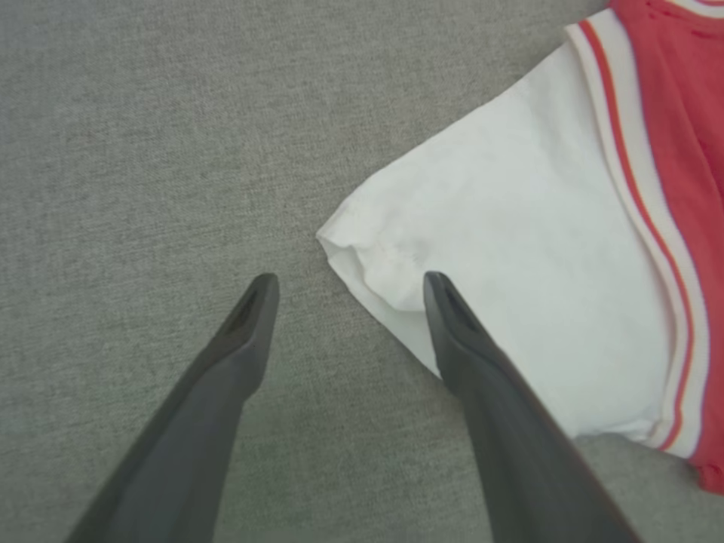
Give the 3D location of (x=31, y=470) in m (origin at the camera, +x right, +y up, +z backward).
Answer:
(-0.108, -0.066, -0.111)

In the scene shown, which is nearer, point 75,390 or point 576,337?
point 75,390

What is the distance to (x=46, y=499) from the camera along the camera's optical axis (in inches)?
4.36

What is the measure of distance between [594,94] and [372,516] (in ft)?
0.564

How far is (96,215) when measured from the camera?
12.1 cm

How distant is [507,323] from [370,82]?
0.343 feet

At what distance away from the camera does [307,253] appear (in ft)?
0.423

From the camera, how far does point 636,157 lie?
14.1cm

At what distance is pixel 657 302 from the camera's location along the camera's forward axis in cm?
13.8

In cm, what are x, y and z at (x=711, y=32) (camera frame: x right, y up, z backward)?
(15.4, 10.5, -15.9)

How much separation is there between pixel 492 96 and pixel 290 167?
84 millimetres

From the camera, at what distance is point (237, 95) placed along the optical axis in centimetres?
13.3

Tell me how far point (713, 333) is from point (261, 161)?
0.173 metres

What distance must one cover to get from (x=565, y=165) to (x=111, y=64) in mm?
177

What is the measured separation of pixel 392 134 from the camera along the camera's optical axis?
0.138 m

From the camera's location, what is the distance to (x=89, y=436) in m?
0.114

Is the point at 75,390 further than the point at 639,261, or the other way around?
the point at 639,261

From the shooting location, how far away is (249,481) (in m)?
0.120

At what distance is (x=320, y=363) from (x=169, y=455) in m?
0.071

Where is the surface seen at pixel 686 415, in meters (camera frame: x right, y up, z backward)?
(0.113, -0.050, -0.132)
